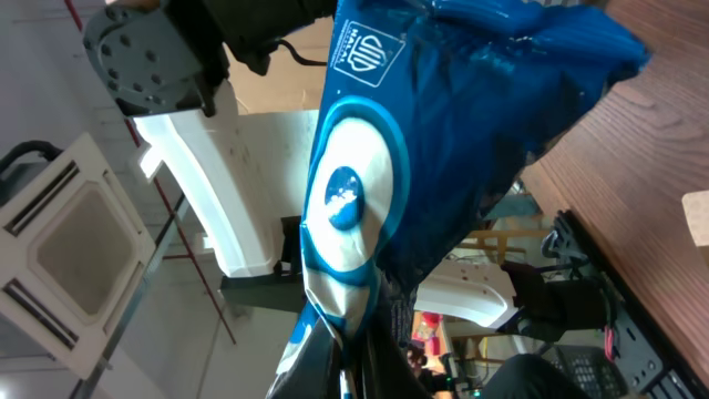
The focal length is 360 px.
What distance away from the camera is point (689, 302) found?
0.353 metres

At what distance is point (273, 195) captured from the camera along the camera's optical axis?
13.88 inches

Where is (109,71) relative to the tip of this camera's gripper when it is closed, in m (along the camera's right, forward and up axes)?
(-0.140, 0.111, 0.108)

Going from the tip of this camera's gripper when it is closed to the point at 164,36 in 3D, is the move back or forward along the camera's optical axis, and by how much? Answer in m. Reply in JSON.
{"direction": "forward", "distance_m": 0.100}

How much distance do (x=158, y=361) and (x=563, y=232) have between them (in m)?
3.456

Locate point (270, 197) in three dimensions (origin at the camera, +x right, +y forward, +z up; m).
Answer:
(-0.077, 0.346, 0.000)

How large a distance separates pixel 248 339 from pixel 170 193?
1800mm

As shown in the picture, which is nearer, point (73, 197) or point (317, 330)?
point (317, 330)

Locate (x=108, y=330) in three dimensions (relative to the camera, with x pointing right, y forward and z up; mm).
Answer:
(-1287, 1882, -704)

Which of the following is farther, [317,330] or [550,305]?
[550,305]

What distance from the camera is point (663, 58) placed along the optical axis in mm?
369

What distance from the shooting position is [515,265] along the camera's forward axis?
0.458 metres

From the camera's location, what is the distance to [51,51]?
235.0cm

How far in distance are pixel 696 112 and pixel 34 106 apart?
117.95 inches

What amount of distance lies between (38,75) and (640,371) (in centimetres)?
311.0

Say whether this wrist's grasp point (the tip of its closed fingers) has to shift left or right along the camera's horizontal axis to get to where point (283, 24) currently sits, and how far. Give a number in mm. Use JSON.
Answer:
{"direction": "left", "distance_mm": 39}

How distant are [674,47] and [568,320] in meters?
0.318

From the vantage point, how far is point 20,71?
2132 millimetres

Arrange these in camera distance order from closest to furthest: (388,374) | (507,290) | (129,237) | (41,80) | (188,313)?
(388,374)
(507,290)
(129,237)
(41,80)
(188,313)

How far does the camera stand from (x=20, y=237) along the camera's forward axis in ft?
4.813

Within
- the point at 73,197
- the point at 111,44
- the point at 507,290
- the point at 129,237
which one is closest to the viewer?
the point at 111,44

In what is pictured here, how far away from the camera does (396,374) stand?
0.204ft

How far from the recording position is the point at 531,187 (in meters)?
0.654

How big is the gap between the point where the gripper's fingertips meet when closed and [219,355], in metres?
4.253

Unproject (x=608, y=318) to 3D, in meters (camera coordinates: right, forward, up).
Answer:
(0.317, 0.438, -0.149)

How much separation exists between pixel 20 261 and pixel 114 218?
0.576 m

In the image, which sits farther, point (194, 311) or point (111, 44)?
point (194, 311)
